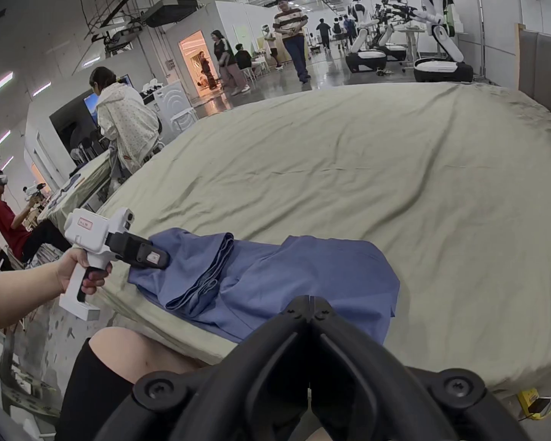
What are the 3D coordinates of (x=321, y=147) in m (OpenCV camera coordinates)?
(0.113, -0.184, 0.515)

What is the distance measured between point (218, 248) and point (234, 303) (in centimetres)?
9.2

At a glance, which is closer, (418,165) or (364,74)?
(418,165)

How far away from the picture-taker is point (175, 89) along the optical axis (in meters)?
2.451

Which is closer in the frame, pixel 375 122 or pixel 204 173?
pixel 375 122

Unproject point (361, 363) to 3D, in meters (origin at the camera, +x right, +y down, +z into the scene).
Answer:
(0.028, 0.051, 0.062)

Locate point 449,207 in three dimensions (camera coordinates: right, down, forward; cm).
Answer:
(27.5, -1.7, 26.8)

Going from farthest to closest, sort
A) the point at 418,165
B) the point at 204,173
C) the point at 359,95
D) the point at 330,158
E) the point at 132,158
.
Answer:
the point at 132,158
the point at 359,95
the point at 204,173
the point at 330,158
the point at 418,165

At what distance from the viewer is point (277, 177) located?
0.477m

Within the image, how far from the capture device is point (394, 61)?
3224 mm

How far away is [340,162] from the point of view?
439 millimetres

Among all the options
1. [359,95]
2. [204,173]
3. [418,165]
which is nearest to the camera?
[418,165]

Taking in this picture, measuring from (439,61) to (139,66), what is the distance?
8344mm

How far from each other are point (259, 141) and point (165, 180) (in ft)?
1.213

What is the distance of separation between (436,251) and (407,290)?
0.072m

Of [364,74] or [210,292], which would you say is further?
[364,74]

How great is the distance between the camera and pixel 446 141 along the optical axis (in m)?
0.376

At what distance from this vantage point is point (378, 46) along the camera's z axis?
3260 mm

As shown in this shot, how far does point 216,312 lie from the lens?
28.2 cm

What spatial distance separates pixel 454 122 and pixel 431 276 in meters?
0.506

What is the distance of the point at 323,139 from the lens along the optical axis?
1.777ft

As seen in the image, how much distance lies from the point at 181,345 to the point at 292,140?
55.4 centimetres

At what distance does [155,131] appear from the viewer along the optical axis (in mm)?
1406
